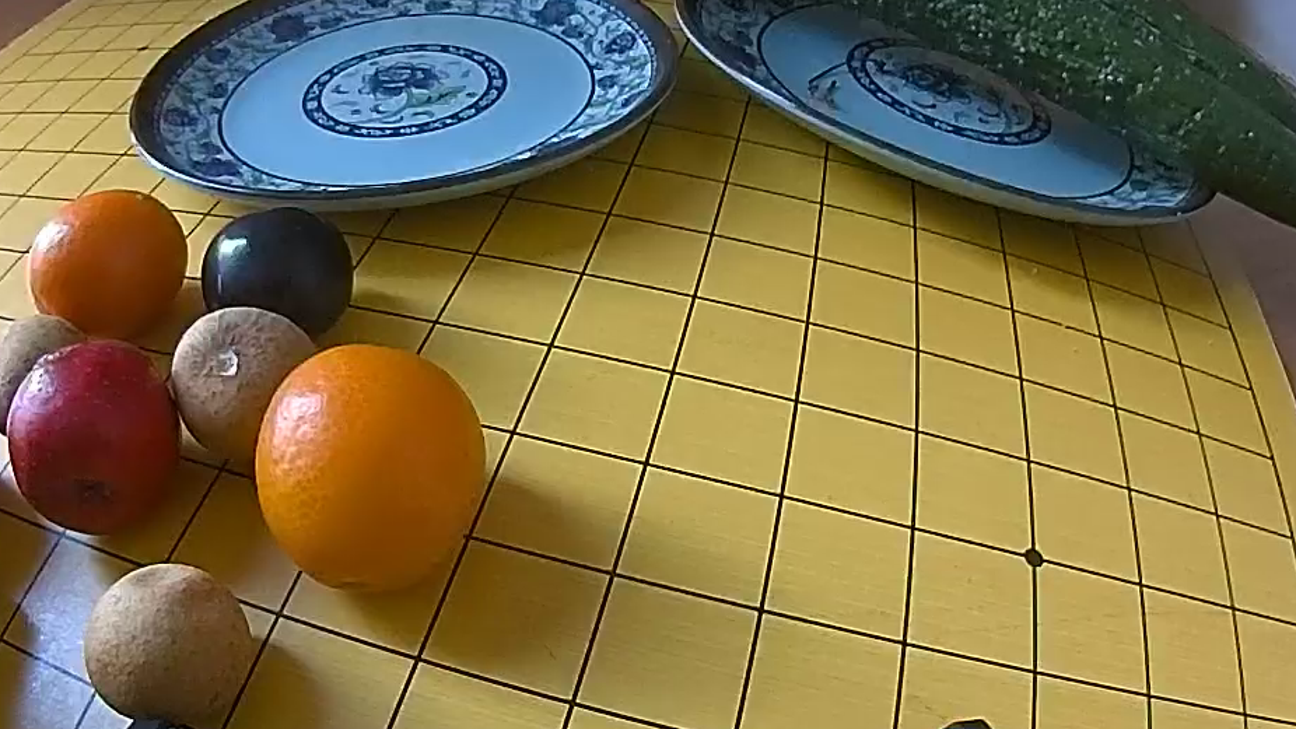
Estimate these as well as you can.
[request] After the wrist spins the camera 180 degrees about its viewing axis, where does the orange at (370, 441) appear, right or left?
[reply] Right
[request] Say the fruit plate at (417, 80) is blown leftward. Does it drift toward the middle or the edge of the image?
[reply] The edge
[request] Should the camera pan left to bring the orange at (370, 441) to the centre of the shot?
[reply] Yes
